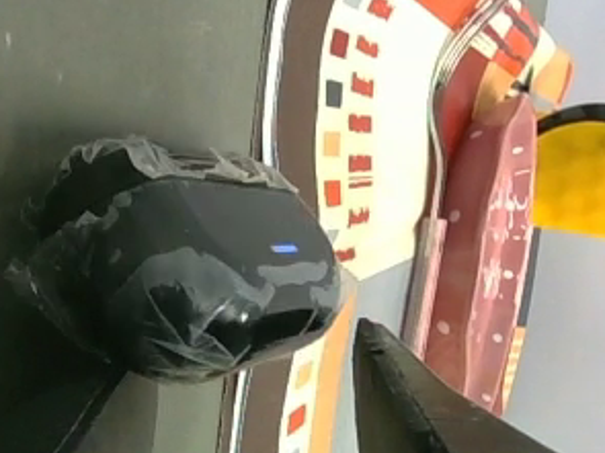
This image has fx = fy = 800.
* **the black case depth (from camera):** 10.5 cm.
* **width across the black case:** 4.6 cm.
